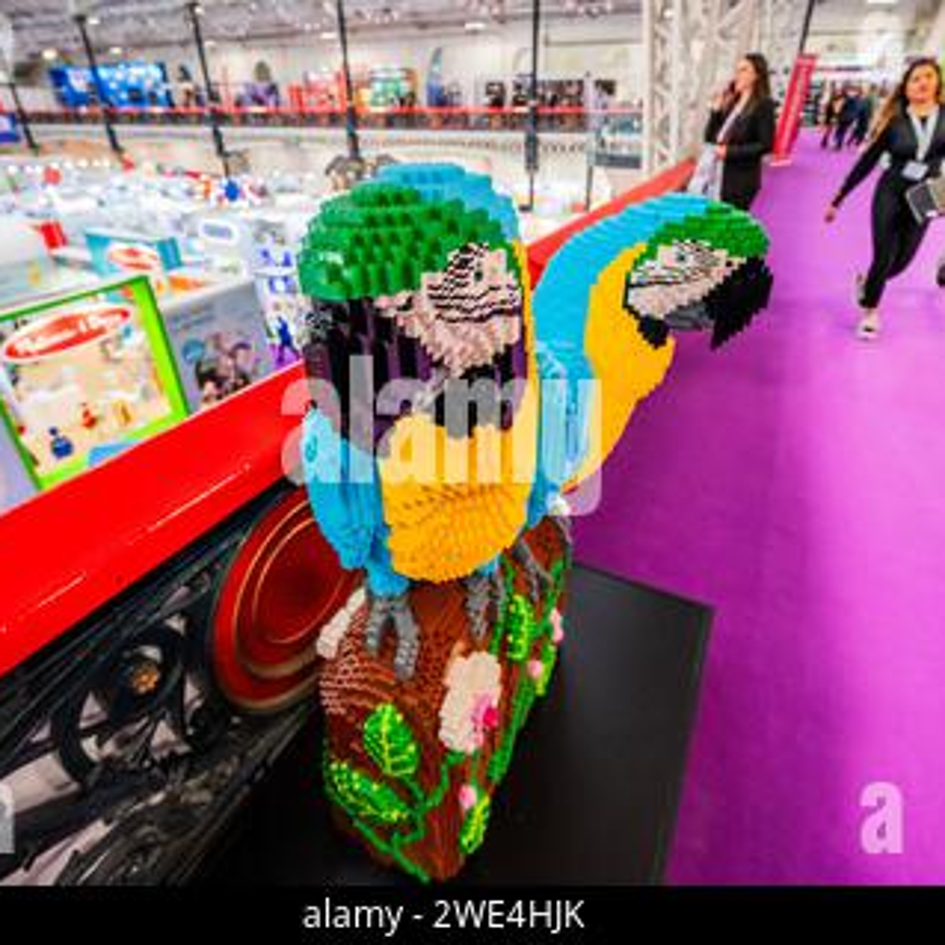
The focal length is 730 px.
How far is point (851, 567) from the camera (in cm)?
330.0
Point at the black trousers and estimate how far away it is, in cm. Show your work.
Location: (890, 238)
Endpoints: (878, 306), (902, 179)
Apparent size = √((902 − 878)² + (306 − 179)²) = 129 px
Real size ≈ 84.1 cm
Distance from the camera = focal length × real size / apparent size = 730 × 84.1 / 129 = 475.9 cm
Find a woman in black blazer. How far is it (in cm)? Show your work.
Location: (910, 164)
Endpoints: (860, 336), (934, 63)
Apparent size = √((934 − 860)² + (336 − 63)²) = 283 px
Real size ≈ 166.7 cm
Distance from the camera = focal length × real size / apparent size = 730 × 166.7 / 283 = 430.0 cm
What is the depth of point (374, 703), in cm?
177.2
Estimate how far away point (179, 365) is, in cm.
490.4
